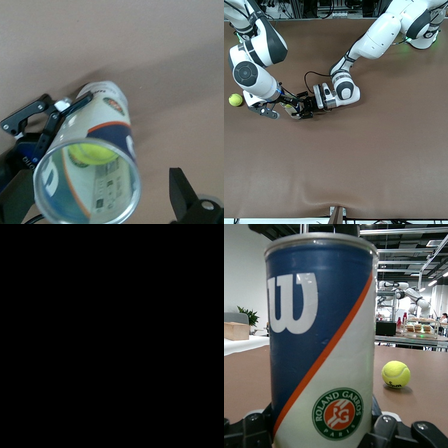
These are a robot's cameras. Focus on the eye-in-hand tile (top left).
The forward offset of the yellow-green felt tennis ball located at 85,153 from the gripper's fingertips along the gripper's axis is 0.08 m.
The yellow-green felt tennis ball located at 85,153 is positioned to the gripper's left.
